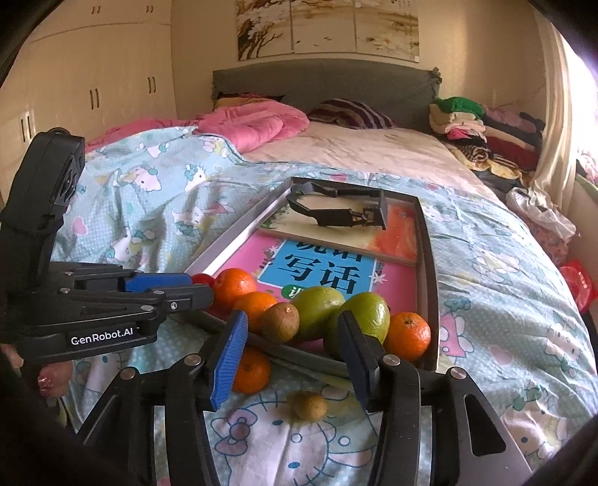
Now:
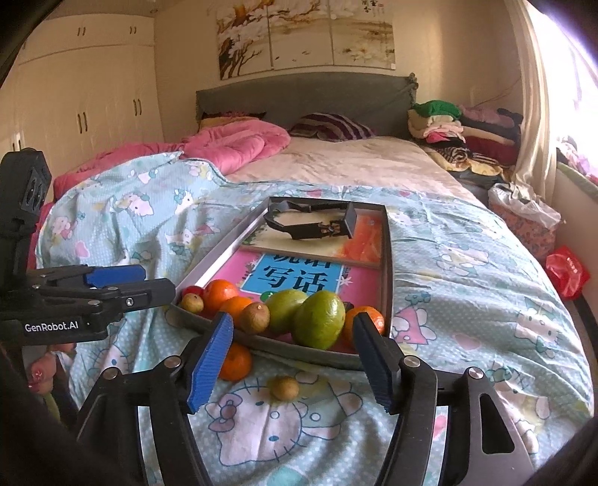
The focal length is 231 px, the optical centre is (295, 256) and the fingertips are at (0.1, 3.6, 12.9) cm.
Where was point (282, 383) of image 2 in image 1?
[308, 401]
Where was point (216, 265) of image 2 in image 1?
[229, 249]
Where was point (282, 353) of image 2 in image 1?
[307, 365]
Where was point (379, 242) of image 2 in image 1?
[414, 237]
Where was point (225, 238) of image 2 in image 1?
[240, 219]
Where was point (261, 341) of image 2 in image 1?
[286, 352]
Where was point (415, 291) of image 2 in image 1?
[454, 295]
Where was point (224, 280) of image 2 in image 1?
[239, 270]
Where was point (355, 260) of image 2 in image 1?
[390, 255]
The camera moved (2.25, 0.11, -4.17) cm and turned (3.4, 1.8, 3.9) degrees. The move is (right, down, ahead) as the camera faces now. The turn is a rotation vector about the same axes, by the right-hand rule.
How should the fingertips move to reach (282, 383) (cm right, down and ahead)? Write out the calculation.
Match in image 1: (308, 401)
Lens distortion: too large to triangulate
Estimated depth: about 17.1 cm
Right of the camera: about -1.1 cm
Down from the camera: about 10.5 cm
Offset = (right, down, depth) - fingertips = (-1.1, 10.5, 17.1) - (0.1, 3.6, 12.9) = (-1.2, 6.9, 4.2) cm
Would the fingertips close on that exact spot? no
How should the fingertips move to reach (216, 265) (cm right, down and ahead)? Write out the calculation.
Match in image 1: (229, 249)
Lens distortion: small
With the camera's turn undone = (229, 249) rotated by (-3.4, -1.8, -3.9) degrees = (221, 268)
Shift in x = 221 - 216 = 5 px, too small to triangulate
Estimated depth: about 30.9 cm
Right of the camera: about -11.0 cm
Down from the camera: about 1.3 cm
Offset = (right, down, depth) - fingertips = (-11.0, 1.3, 30.9) - (0.1, 3.6, 12.9) = (-11.1, -2.3, 18.0) cm
Would the fingertips close on that exact spot? no
